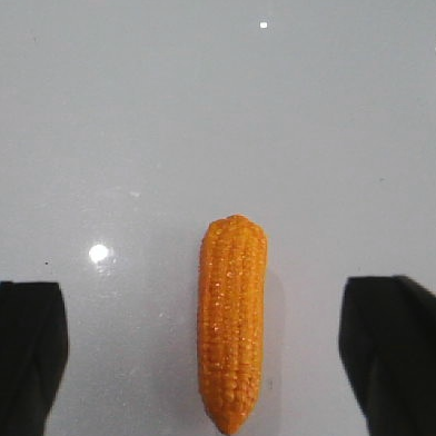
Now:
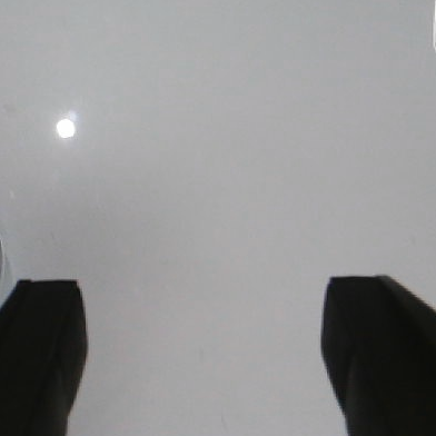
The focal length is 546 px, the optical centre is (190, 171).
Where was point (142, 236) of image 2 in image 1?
[160, 237]
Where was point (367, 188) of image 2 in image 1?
[428, 132]
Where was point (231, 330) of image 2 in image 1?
[301, 329]
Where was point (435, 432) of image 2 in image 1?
on the gripper
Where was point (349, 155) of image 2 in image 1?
[394, 103]
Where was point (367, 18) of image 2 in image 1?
out of view
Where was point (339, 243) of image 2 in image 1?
[414, 197]
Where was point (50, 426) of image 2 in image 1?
on the gripper
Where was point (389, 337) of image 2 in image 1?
on the gripper
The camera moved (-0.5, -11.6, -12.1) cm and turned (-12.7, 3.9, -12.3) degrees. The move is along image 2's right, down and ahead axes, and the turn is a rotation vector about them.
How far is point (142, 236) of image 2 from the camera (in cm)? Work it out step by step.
Same point in image 1: (160, 237)
Lens distortion: small
Corrected for the turn = (160, 237) rotated by (12.7, -3.9, 12.3) degrees = (122, 104)
Disparity in y = 104 − 236 = -132 px
Pixels from centre = 104 − 171 = -67 px
Depth = (focal length × move down − pixels from centre × move ahead) / disparity = (546 × (-11.6) − (-67) × (-12.1)) / (-132) = (-6333.6 − 810.7) / (-132) = -7144.3 / (-132) = 54.1 cm
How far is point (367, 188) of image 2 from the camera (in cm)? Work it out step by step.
Same point in image 1: (428, 132)
Lens distortion: small
Corrected for the turn = (428, 132) rotated by (12.7, -3.9, 12.3) degrees = (407, 59)
Disparity in y = 59 − 188 = -129 px
Pixels from centre = 59 − 171 = -112 px
Depth = (focal length × move down − pixels from centre × move ahead) / disparity = (546 × (-11.6) − (-112) × (-12.1)) / (-129) = (-6333.6 − 1355.2) / (-129) = -7688.8 / (-129) = 59.6 cm
